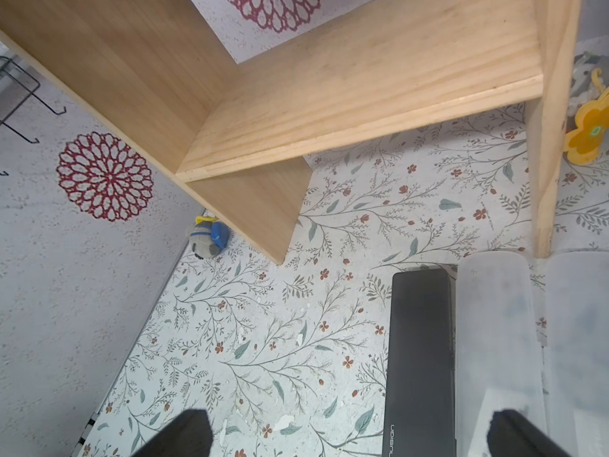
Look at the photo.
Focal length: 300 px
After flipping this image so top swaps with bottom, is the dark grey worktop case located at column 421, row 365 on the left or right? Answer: right
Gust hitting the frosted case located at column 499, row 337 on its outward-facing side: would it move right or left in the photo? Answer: left
